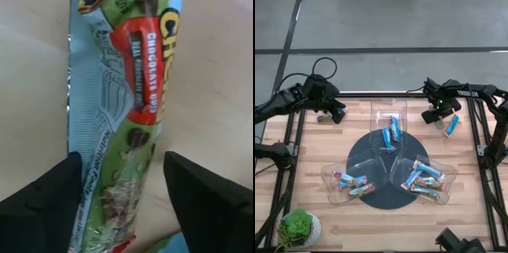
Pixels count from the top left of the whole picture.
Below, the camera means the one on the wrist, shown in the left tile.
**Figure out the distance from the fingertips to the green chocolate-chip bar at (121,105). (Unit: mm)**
roughly 41 mm

